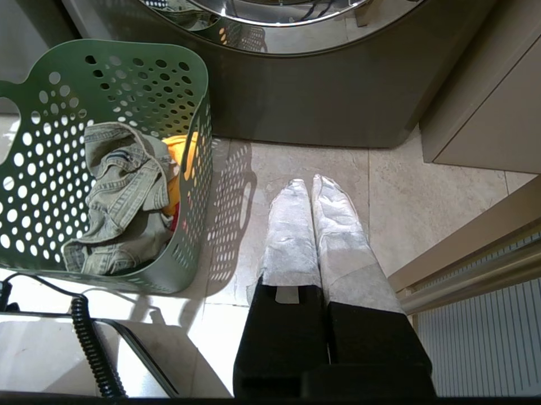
Distance of the spot at pixel (54,148) from camera < 30 cm? -> No.
What's the z-distance of the spot at pixel (206,389) from the camera in cm? Leave out the unit. -> 66
the spot at pixel (199,163) further from lens than the spot at pixel (242,239) -> No.
the spot at pixel (130,247) further from lens than the spot at pixel (483,366) -> Yes.
Guess how far the spot at pixel (48,263) is from the lens. Give it in cm. Leave out the unit. -> 60
Taking depth into account, what's the distance between the spot at pixel (54,148) and the spot at pixel (483,366) in cm? Leave out the unit. -> 71
